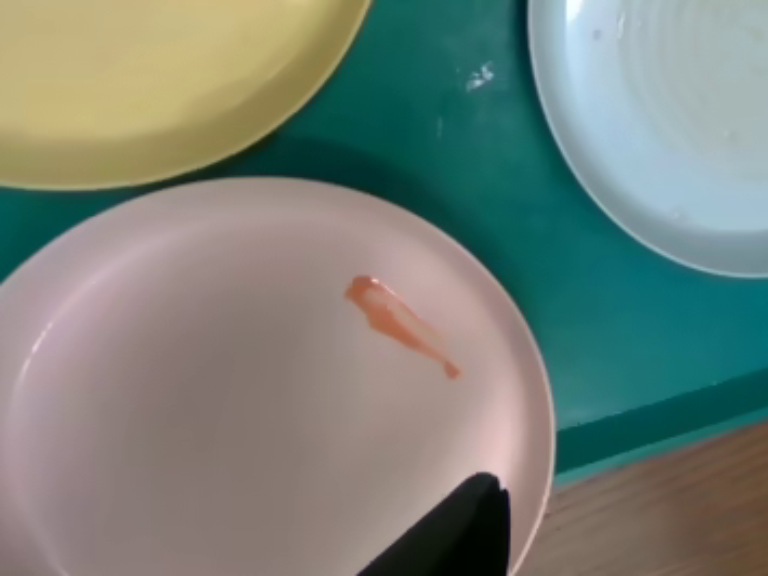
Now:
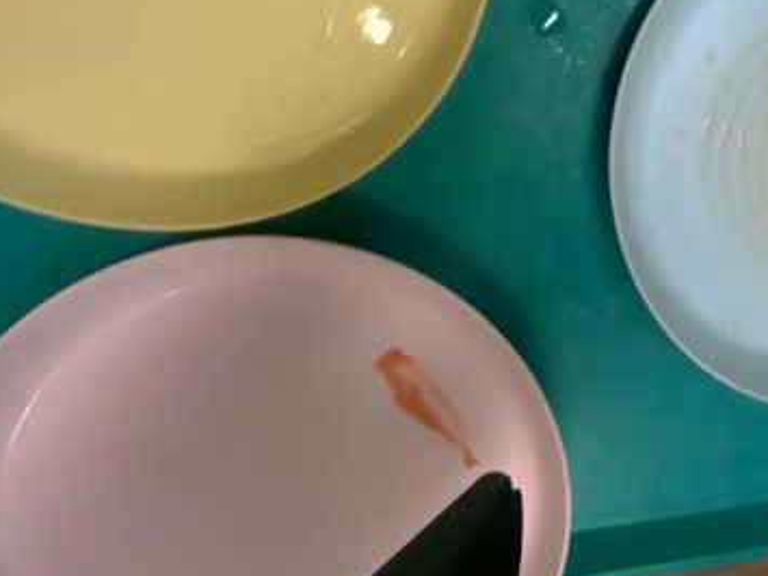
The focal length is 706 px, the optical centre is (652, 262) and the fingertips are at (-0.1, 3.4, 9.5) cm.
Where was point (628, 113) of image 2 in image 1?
[543, 21]
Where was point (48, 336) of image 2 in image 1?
[33, 297]
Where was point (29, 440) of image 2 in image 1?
[31, 394]
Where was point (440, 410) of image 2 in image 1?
[415, 329]
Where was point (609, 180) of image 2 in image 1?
[537, 89]
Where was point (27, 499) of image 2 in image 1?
[40, 450]
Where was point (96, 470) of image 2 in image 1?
[102, 419]
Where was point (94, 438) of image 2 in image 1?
[94, 389]
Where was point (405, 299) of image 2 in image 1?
[367, 226]
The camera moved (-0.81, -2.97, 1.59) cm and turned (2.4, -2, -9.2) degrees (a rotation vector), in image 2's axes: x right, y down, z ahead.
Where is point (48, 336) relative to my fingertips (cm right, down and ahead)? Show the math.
Match in image 1: (33, 297)
Lens distortion: small
Without the rotation = (33, 297) rotated by (-2.4, 2, 9.2) degrees = (75, 230)
Disparity in y = 230 − 336 = -106 px
Pixels from centre = 230 − 262 = -32 px
Depth = (focal length × move down − pixels from centre × move ahead) ÷ disparity = (706 × (-2.97) − (-32) × 1.59) ÷ (-106) = (-2096.82 − (-50.88)) ÷ (-106) = -2045.94 ÷ (-106) = 19.3 cm
Right of the camera ≈ -16.8 cm
Down from the camera ≈ 2.1 cm
Offset = (right, down, depth) − fingertips = (-16.8, 2.1, 19.3) − (-0.1, 3.4, 9.5) = (-16.7, -1.3, 9.8) cm
Is that point where the fingertips would close? no
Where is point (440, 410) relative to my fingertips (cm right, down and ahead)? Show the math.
Match in image 1: (415, 329)
Lens distortion: small
Without the rotation = (415, 329) rotated by (-2.4, 2, 9.2) degrees = (431, 321)
Disparity in y = 321 − 410 = -89 px
Pixels from centre = 321 − 262 = 59 px
Depth = (focal length × move down − pixels from centre × move ahead) ÷ disparity = (706 × (-2.97) − 59 × 1.59) ÷ (-89) = (-2096.82 − 93.81) ÷ (-89) = -2190.63 ÷ (-89) = 24.6 cm
Right of the camera = (x − centre x) × depth ÷ focal length = (440 − 652) × 24.6 ÷ 706 = -7.4 cm
Down from the camera = (y − centre y) × depth ÷ focal length = (410 − 262) × 24.6 ÷ 706 = 5.2 cm
Offset = (right, down, depth) − fingertips = (-7.4, 5.2, 24.6) − (-0.1, 3.4, 9.5) = (-7.3, 1.8, 15.1) cm
Is that point where the fingertips would close? no
